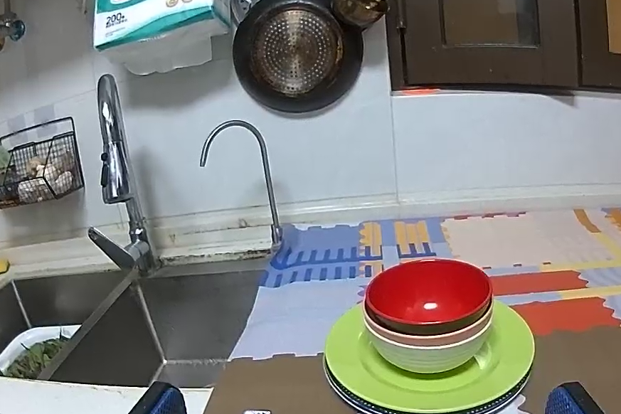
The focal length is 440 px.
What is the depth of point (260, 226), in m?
0.80
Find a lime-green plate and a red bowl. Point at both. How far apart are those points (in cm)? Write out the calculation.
Lime-green plate: pixel (503, 360), depth ≈ 40.1 cm
Red bowl: pixel (420, 295), depth ≈ 43.5 cm
Gap across the image ≈ 10.0 cm
Depth gap = 43.5 − 40.1 = 3.4 cm
Total distance = √(gap across the image² + depth gap²) = √(10.0² + 3.4²) = 10.6 cm
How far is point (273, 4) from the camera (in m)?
0.61
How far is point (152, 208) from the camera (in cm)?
79.6
